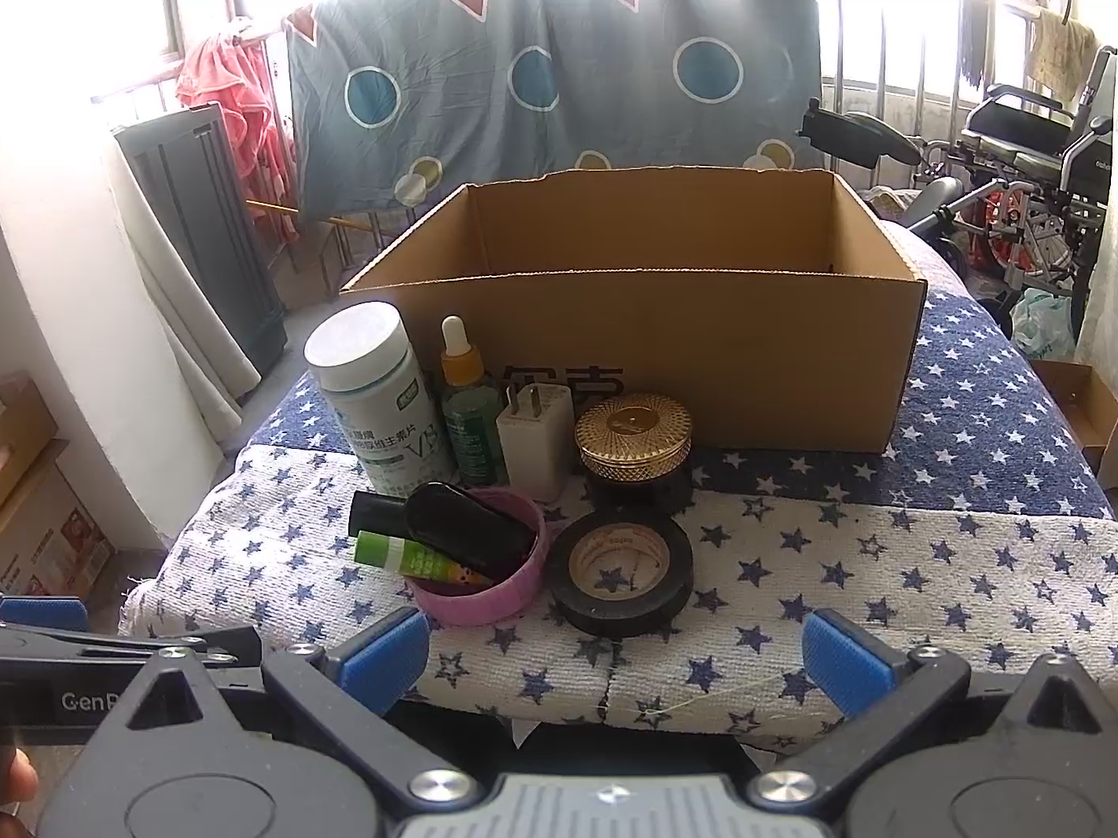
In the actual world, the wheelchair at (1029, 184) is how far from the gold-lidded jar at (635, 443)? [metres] Just about 1.319 metres.
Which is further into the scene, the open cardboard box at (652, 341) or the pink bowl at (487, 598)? The farther one is the open cardboard box.
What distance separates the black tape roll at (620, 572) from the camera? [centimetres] It's roughly 27.7 centimetres from the lens.
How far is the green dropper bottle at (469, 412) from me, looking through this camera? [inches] 11.8 inches, roughly.
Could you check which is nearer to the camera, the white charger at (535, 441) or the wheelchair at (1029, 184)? The white charger.
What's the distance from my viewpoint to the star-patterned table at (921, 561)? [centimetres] I'd estimate 26.2 centimetres.
